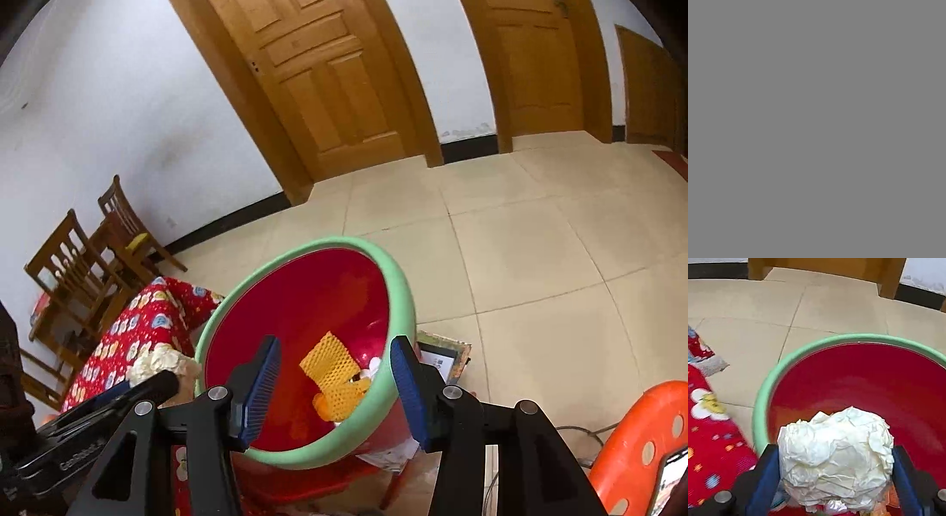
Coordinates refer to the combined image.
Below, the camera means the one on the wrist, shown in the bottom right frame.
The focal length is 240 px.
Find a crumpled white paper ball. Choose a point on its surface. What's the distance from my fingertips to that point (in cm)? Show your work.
Where the fingertips would meet: at (839, 451), depth: about 13.1 cm
Crumpled white paper ball: at (837, 462), depth: about 10.6 cm
Forward = object depth - fingertip depth = 10.6 - 13.1 = -2.5 cm
Right of the fingertips: about -0.1 cm
Down from the fingertips: about -0.1 cm
Total distance = sqrt(forward^2 + right^2 + down^2) = sqrt((-2.5)^2 + (-0.1)^2 + (-0.1)^2) = 2.5 cm
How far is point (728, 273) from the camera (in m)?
1.38
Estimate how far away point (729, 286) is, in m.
1.35
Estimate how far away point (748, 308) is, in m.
1.21
